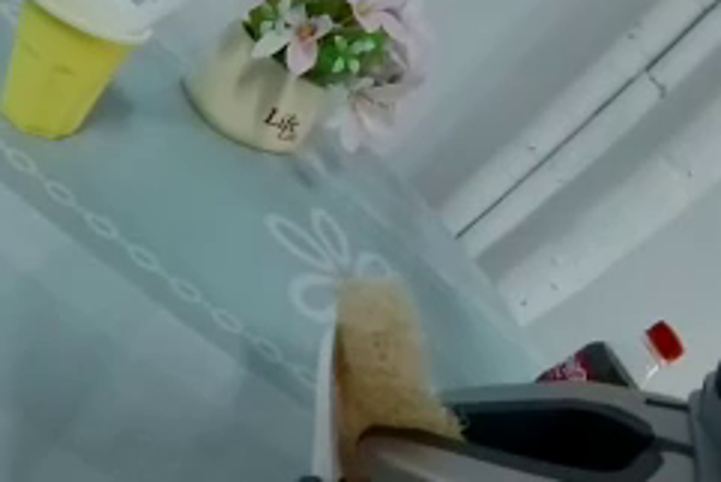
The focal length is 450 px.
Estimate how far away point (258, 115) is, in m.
0.36
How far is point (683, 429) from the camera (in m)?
0.12
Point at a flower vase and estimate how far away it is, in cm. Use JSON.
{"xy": [246, 100], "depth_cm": 35.2}
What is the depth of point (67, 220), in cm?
20.4
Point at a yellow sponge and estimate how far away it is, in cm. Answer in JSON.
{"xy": [381, 375], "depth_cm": 13.3}
